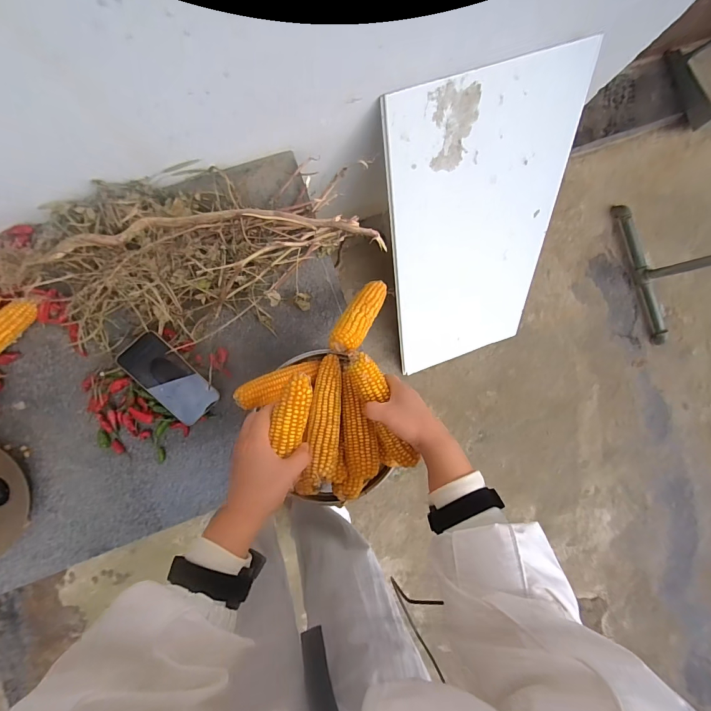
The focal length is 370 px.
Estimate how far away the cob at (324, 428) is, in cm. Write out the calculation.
Edge pixels: (328, 354), (321, 486)
True size ≈ 18.6 cm
Size in the image = sqrt((328 - 321)^2 + (486 - 354)^2) = 132 px
Distance = focal length * true size / size in the image = 370 * 18.6 / 132 = 52.1 cm
